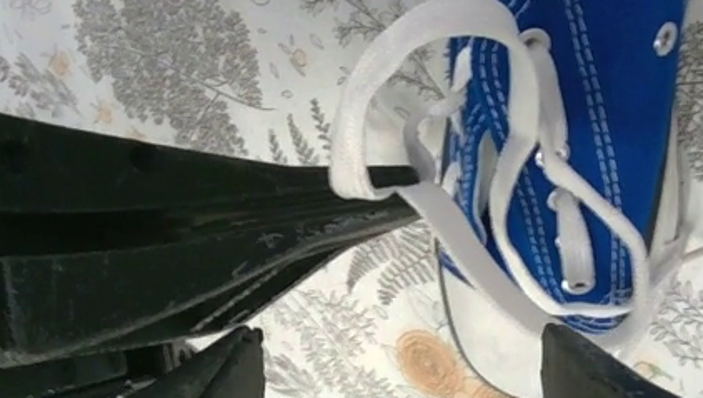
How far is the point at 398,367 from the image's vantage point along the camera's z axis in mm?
370

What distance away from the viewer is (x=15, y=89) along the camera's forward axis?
0.524 metres

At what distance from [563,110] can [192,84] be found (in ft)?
0.807

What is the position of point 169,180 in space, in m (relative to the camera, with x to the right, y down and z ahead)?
(-0.045, -0.004, 0.183)

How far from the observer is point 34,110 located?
519 millimetres

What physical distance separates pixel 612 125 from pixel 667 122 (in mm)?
22

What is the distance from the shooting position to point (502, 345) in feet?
1.032

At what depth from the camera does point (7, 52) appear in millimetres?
509

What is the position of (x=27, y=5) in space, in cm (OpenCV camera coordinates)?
(-19.9, -11.8, 46.8)

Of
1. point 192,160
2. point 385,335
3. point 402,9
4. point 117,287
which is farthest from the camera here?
point 385,335

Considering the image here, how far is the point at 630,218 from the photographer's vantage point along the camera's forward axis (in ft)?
0.701

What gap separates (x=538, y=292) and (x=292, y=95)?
0.166 metres

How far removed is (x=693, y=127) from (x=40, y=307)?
0.196 metres

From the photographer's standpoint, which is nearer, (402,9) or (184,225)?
(184,225)

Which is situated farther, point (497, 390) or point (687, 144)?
point (497, 390)

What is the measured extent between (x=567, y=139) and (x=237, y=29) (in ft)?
0.657

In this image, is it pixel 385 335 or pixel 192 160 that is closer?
pixel 192 160

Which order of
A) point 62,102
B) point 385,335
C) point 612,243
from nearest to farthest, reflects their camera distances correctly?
1. point 612,243
2. point 385,335
3. point 62,102

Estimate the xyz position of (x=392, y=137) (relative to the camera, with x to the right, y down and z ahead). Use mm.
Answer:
(18, -25, 301)

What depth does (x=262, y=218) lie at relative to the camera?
193mm

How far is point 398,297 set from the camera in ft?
1.148

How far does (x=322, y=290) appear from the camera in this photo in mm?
388

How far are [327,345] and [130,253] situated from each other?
24.6 cm
